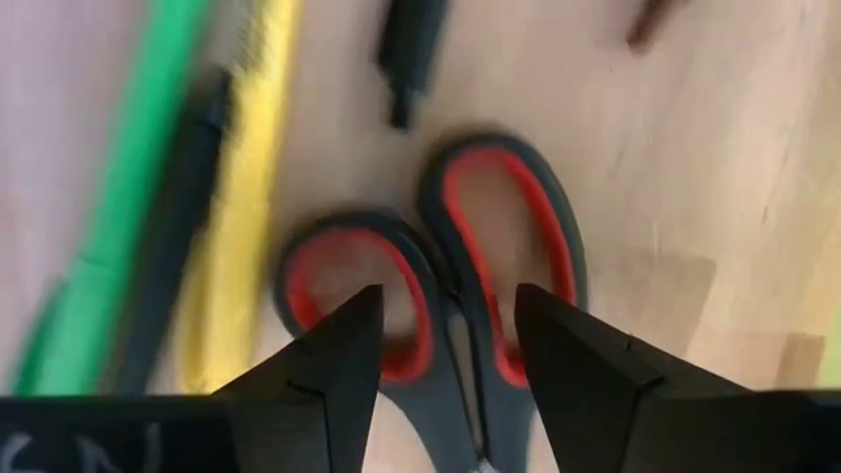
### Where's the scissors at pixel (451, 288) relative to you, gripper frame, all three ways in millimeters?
3 left, 5 up, 2 forward

